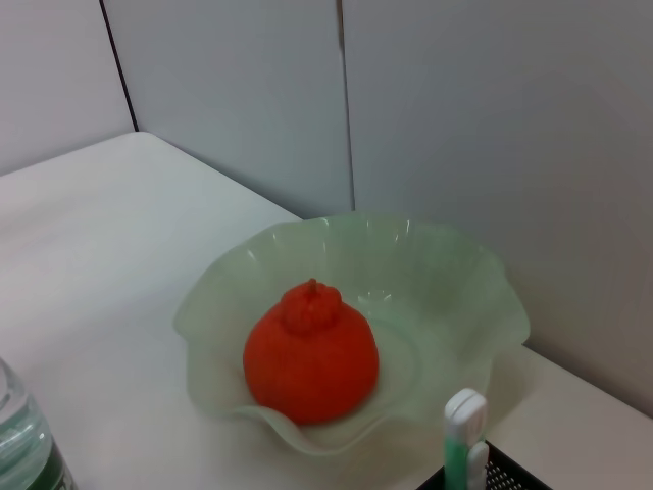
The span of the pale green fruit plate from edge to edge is 20.6 centimeters.
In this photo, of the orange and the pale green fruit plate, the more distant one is the pale green fruit plate.
